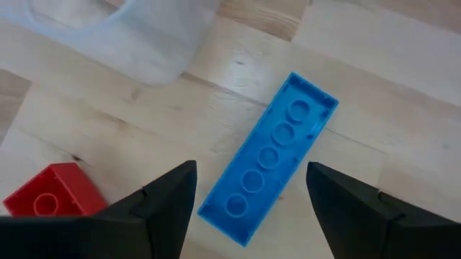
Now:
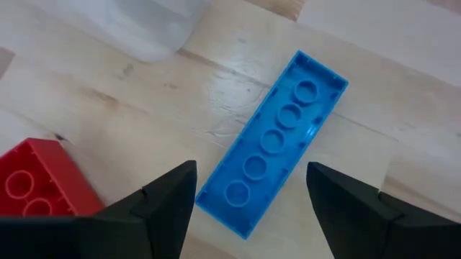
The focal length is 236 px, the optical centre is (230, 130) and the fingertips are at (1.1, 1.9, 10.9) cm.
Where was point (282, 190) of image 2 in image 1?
[279, 200]
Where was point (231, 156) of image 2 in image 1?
[230, 171]
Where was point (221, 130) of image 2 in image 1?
[222, 148]
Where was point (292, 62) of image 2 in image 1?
[286, 84]
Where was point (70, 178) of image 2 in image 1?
[89, 197]
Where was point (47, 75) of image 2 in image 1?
[62, 101]
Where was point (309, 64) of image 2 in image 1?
[302, 85]
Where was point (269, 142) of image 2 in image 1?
[265, 159]
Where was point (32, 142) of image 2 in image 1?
[54, 168]
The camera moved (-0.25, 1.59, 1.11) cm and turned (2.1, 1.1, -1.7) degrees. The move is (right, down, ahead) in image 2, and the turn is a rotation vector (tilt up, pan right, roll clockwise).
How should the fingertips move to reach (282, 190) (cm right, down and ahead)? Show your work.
Match in image 1: (279, 200)
Lens distortion: small
Without the rotation = (279, 200) rotated by (-2.1, -1.1, 1.7) degrees = (273, 211)
Disparity in y = 211 - 190 = 21 px
Pixels from centre = 211 - 130 = 81 px
Depth = (focal length × move down - pixels from centre × move ahead) / disparity = (236 × 1.59 - 81 × 1.11) / 21 = (375.24 - 89.91) / 21 = 285.33 / 21 = 13.6 cm
Right of the camera = (x - centre x) × depth / focal length = (282 - 230) × 13.6 / 236 = 3.0 cm
Down from the camera = (y - centre y) × depth / focal length = (190 - 130) × 13.6 / 236 = 3.5 cm
Offset = (right, down, depth) - fingertips = (3.0, 3.5, 13.6) - (1.1, 1.9, 10.9) = (1.9, 1.6, 2.7) cm
Between the fingers? no
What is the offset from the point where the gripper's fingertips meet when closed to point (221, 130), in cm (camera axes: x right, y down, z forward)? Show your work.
Match in image 1: (222, 148)
Lens distortion: small
Without the rotation = (222, 148) rotated by (-2.1, -1.1, 1.7) degrees = (217, 156)
Disparity in y = 156 - 130 = 26 px
Pixels from centre = 156 - 130 = 26 px
Depth = (focal length × move down - pixels from centre × move ahead) / disparity = (236 × 1.59 - 26 × 1.11) / 26 = (375.24 - 28.86) / 26 = 346.38 / 26 = 13.3 cm
Right of the camera = (x - centre x) × depth / focal length = (221 - 230) × 13.3 / 236 = -0.5 cm
Down from the camera = (y - centre y) × depth / focal length = (130 - 130) × 13.3 / 236 = 0.0 cm
Offset = (right, down, depth) - fingertips = (-0.5, 0.0, 13.3) - (1.1, 1.9, 10.9) = (-1.6, -1.9, 2.4) cm
Between the fingers? no
